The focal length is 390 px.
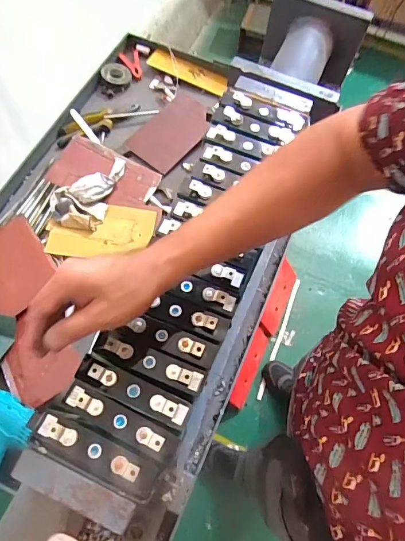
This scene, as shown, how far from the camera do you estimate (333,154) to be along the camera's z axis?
14.21 inches

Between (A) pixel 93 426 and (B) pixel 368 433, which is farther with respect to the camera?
(A) pixel 93 426

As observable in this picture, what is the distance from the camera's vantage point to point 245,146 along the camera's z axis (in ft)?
1.911

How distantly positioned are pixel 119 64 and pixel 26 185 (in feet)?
1.340

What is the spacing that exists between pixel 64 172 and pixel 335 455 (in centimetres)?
76.4

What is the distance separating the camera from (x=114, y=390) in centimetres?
43.4

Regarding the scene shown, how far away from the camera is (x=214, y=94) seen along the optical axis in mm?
1018

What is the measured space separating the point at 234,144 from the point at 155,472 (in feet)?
1.463

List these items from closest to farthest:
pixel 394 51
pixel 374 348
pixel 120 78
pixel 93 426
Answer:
pixel 374 348
pixel 93 426
pixel 120 78
pixel 394 51

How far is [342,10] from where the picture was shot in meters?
0.776

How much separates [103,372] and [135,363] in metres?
0.036

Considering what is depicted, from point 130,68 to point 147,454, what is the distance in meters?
0.950

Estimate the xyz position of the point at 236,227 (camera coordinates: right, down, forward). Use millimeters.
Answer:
(32, -41, 373)

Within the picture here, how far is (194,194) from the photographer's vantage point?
55.4cm

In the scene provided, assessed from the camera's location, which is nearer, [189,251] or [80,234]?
[189,251]

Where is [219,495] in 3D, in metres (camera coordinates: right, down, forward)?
(0.055, 0.705, 1.225)

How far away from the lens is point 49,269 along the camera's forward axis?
74.6 centimetres

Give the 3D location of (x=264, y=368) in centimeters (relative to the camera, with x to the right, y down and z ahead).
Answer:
(22.5, 35.9, 142.4)

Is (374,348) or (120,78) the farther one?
(120,78)

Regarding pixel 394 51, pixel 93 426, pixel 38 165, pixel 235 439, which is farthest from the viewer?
pixel 394 51

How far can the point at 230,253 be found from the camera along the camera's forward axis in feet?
1.298

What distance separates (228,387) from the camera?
0.728 metres

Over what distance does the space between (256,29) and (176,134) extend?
155.3cm
